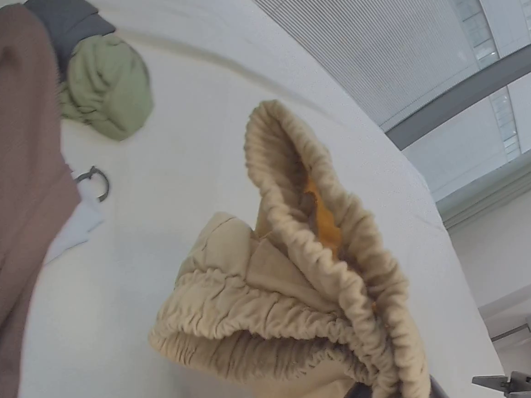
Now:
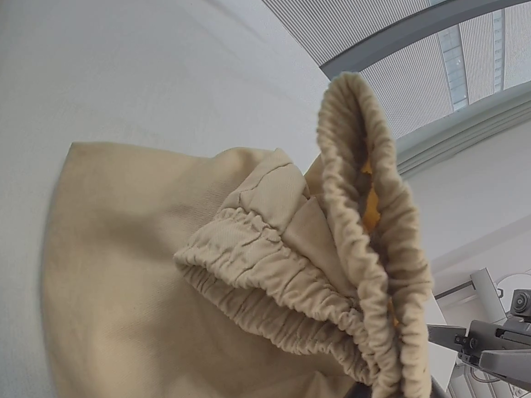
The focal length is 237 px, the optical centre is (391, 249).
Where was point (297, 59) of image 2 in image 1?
[375, 138]
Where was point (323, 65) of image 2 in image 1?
[388, 131]
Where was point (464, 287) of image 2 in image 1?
[519, 330]
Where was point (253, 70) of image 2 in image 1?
[356, 166]
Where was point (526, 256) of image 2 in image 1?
out of view
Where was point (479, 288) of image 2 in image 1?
out of view
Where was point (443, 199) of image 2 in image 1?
[500, 244]
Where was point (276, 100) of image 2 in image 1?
[373, 190]
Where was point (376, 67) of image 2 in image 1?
[436, 130]
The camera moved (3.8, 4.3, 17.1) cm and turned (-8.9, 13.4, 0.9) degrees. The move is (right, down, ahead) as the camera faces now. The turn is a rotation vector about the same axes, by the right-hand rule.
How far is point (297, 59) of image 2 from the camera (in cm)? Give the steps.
In image 1: (375, 138)
Lens distortion: too large to triangulate
Depth by eye ≈ 62.4 cm
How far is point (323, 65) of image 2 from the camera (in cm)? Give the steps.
In image 1: (388, 131)
Lens distortion: too large to triangulate
Depth by eye ≈ 106.8 cm
